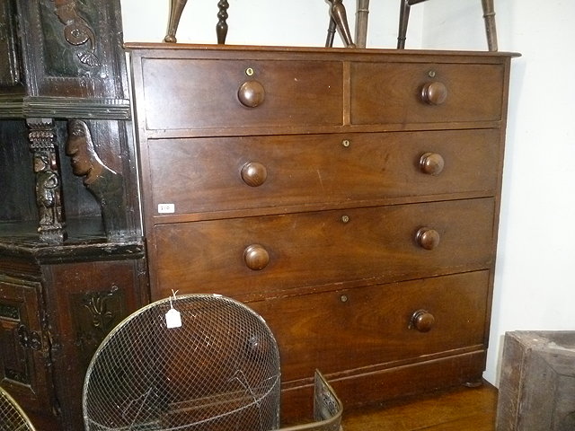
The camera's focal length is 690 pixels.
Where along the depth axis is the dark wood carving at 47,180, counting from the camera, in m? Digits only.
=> 1.92
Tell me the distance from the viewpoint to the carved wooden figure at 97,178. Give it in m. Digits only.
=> 1.96
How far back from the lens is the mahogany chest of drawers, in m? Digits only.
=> 2.03
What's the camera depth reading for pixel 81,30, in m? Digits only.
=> 1.87
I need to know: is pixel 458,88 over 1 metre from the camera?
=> Yep.
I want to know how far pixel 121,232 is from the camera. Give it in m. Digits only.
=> 2.00
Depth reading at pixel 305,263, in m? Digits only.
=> 2.04
